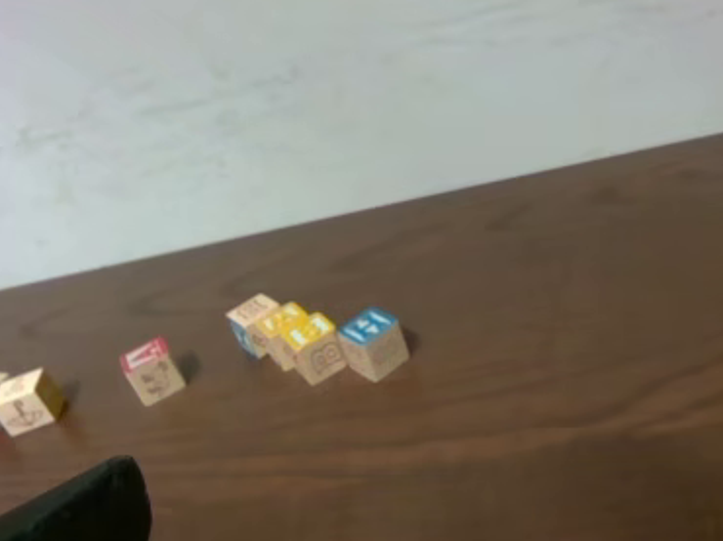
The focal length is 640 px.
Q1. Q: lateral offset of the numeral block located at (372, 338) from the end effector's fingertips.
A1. Left by 0.047m.

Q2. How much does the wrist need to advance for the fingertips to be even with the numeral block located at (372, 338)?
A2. Approximately 0.258m.

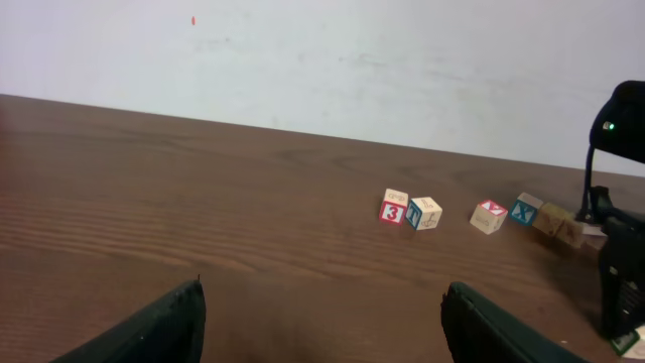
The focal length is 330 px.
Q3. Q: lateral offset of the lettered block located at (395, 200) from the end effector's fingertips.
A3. Right by 0.087m.

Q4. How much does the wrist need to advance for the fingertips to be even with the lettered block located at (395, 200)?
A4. Approximately 0.283m.

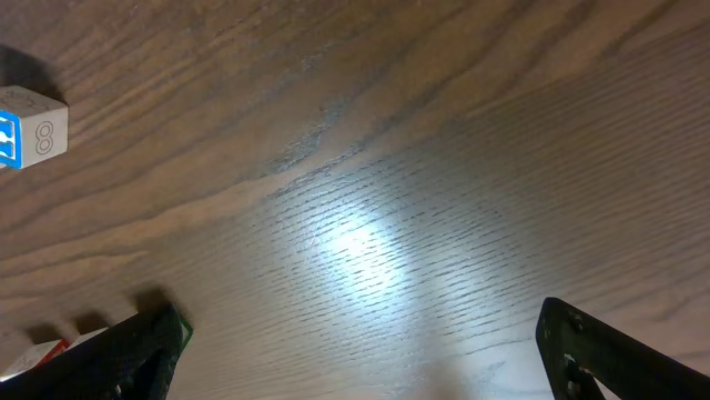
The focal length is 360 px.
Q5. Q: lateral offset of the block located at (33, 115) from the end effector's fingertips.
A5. Left by 0.162m.

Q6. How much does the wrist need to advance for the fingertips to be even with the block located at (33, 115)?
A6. Approximately 0.109m.

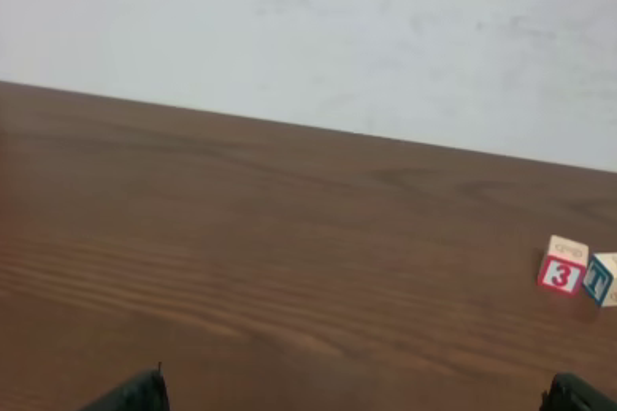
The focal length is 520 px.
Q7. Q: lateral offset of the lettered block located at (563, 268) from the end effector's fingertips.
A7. Right by 0.155m.

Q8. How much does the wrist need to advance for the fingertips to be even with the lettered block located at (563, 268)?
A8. Approximately 0.260m.

